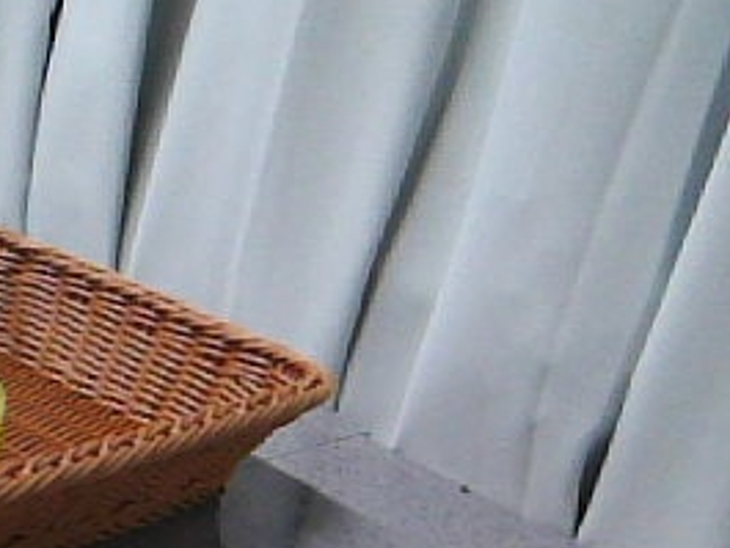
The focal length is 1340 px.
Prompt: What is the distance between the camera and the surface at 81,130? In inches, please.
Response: 33.9

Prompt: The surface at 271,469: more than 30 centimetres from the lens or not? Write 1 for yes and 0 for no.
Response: 1

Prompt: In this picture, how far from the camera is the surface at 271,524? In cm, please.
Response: 61.0

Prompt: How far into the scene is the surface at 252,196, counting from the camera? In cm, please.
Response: 78.8

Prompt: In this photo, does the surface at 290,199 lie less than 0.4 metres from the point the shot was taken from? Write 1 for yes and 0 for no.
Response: 0

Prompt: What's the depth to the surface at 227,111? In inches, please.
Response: 31.6

